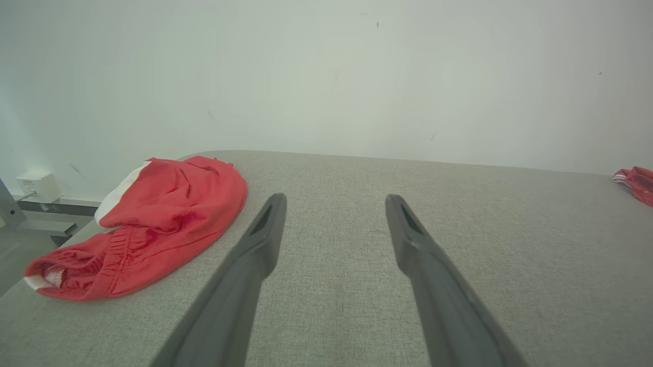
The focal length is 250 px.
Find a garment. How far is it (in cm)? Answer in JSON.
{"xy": [157, 224], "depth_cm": 23.2}
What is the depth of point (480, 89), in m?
0.593
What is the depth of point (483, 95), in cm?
59.8
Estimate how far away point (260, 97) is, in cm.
61.6
